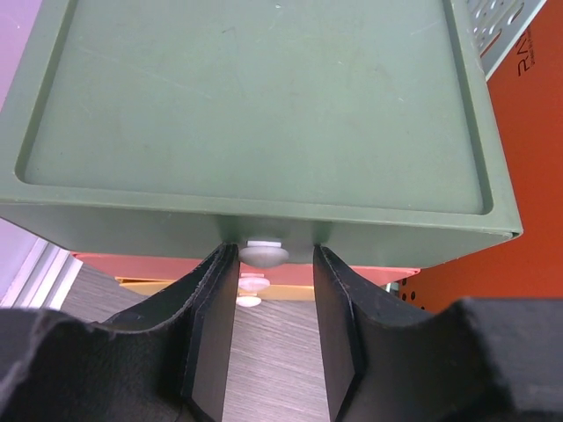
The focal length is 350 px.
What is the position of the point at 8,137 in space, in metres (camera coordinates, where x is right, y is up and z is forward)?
(-0.087, 0.024, 0.109)

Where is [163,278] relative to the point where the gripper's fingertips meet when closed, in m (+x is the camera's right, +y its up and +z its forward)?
(-0.067, -0.021, 0.055)

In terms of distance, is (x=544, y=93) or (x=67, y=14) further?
(x=544, y=93)

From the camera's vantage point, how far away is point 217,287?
0.328 feet

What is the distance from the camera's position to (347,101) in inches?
5.28

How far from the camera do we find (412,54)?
0.484 feet

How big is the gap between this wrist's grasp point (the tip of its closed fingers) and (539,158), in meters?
0.178

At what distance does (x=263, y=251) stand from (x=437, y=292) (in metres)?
0.197

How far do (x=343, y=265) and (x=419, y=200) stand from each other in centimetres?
3.7

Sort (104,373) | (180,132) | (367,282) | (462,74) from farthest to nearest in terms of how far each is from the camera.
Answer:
(462,74) > (180,132) > (367,282) > (104,373)

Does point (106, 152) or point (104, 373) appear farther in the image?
point (106, 152)

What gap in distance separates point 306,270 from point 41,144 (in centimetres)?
12.5

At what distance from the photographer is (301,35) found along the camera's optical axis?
0.143 meters

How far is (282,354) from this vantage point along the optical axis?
30.4cm

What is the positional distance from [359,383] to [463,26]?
0.159 metres

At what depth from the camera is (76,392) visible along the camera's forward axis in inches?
1.48

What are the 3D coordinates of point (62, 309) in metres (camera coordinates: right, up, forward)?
(-0.189, -0.083, 0.294)

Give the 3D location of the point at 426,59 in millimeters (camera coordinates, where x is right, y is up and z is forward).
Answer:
(62, 66, 148)

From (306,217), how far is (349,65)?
7.0 centimetres

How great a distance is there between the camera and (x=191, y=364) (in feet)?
0.236

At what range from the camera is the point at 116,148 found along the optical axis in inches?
4.58

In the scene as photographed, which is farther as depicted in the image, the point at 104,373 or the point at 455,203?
the point at 455,203

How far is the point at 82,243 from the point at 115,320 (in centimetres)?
8.5

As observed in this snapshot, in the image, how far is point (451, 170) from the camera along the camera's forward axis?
12.9 centimetres

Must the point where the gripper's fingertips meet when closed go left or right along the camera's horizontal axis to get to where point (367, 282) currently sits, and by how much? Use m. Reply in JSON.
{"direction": "right", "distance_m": 0.028}

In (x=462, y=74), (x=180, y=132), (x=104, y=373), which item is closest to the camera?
(x=104, y=373)

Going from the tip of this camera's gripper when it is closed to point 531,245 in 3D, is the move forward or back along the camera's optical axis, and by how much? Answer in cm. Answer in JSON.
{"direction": "forward", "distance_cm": 4.8}
